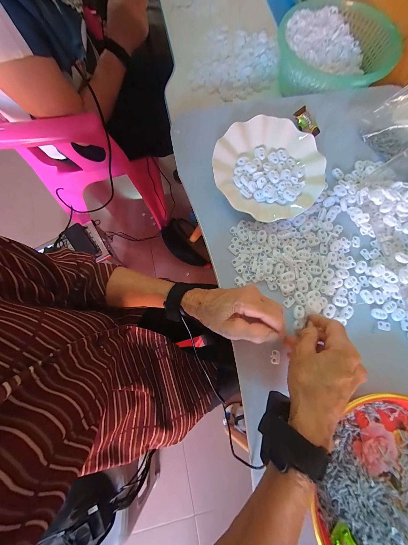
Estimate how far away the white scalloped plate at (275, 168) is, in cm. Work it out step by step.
Edges: (212, 168), (325, 168)
True size ~ 18.6 cm
Size in pixels = 325 - 212 = 113 px
Focal length ~ 200 px
Depth = focal length * true size / size in pixels = 200 * 18.6 / 113 = 32.9 cm
